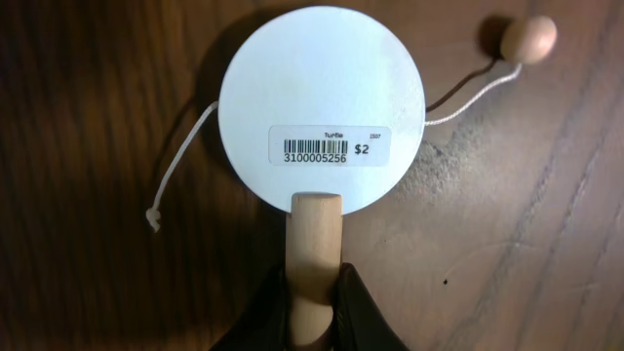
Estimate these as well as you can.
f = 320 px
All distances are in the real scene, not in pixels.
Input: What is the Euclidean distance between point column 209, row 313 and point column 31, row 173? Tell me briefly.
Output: Straight line: 64 millimeters.
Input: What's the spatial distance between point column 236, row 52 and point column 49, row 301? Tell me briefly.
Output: About 92 millimeters.
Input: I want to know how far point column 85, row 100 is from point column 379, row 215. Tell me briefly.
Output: Looks like 87 millimeters.
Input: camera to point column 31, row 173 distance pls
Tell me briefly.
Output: Estimated at 84 millimeters.
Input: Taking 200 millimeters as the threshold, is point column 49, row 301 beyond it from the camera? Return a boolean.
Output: false
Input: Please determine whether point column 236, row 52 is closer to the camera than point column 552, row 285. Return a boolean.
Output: true
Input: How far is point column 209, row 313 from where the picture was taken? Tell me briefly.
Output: I'd estimate 100 millimeters.
